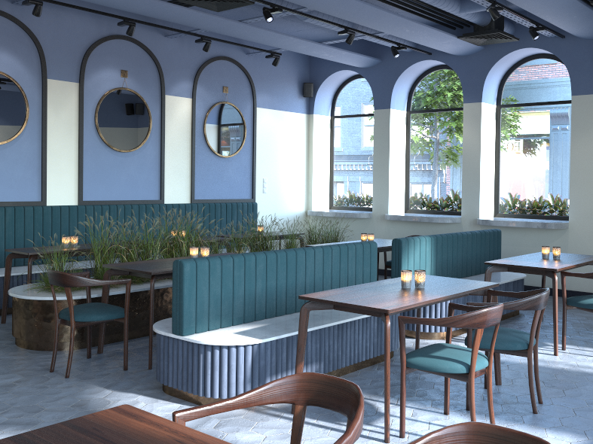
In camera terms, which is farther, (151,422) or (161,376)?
(161,376)

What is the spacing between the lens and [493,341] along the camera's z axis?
3.87 m

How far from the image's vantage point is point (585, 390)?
479 cm

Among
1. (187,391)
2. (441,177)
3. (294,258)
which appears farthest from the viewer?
(441,177)

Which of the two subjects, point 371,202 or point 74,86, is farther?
point 371,202

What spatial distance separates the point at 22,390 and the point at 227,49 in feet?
22.0

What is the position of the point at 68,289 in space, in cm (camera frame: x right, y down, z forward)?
(-168, 49, 504)

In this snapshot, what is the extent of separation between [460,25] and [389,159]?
2328 millimetres

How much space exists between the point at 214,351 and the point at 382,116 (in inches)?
278

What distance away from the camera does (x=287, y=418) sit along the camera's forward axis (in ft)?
13.8

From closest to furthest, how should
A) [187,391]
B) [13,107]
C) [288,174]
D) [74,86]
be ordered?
[187,391] < [13,107] < [74,86] < [288,174]

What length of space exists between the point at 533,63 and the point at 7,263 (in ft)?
24.1

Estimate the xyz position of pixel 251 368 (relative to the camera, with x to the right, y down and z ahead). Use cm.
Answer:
(-29, 95, 438)

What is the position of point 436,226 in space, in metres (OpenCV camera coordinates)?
(2.13, 0.06, 10.05)

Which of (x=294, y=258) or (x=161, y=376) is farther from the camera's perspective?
(x=294, y=258)

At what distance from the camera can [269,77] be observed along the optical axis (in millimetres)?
10923

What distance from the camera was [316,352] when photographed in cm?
484

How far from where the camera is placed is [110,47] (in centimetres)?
874

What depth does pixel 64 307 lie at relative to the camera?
19.1ft

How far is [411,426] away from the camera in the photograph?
408 cm

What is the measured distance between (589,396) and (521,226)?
4.46 m

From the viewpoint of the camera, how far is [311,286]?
5.38 m

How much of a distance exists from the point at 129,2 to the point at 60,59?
1494mm
